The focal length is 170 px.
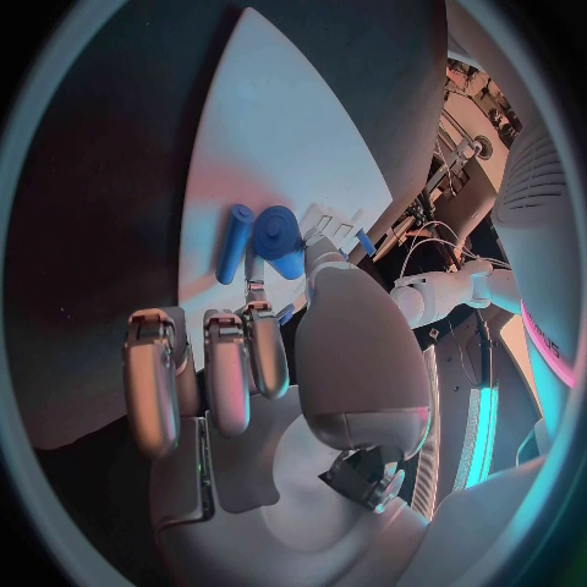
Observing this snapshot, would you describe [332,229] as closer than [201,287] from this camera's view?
No

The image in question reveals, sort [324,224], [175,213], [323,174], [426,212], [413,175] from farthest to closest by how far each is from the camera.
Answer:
[426,212] > [413,175] > [324,224] > [323,174] > [175,213]

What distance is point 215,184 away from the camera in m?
0.072

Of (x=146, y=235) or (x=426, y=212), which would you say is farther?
(x=426, y=212)

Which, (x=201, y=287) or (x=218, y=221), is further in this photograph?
(x=201, y=287)

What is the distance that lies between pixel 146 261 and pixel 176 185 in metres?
0.043

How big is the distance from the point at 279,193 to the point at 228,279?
2.38 inches

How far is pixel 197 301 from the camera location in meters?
0.133

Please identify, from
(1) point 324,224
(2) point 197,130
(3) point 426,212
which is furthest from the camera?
(3) point 426,212

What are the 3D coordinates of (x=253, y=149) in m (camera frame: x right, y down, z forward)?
(-0.018, -0.058, 0.070)

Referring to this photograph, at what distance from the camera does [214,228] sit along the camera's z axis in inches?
3.63

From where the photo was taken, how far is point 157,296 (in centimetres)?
9.9

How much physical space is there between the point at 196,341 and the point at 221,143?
18.7 cm

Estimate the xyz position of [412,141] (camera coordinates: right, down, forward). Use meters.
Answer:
(0.184, -0.181, 0.162)

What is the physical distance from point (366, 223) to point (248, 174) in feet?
0.866

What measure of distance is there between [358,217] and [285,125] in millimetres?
187

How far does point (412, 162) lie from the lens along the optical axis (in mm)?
222

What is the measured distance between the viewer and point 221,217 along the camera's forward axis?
0.090 meters

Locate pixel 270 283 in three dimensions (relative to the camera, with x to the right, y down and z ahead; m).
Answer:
(-0.023, -0.011, 0.211)

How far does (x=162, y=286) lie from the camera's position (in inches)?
3.81

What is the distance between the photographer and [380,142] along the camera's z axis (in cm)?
12.7

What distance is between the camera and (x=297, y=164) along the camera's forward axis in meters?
0.095

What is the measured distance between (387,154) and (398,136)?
0.080 ft
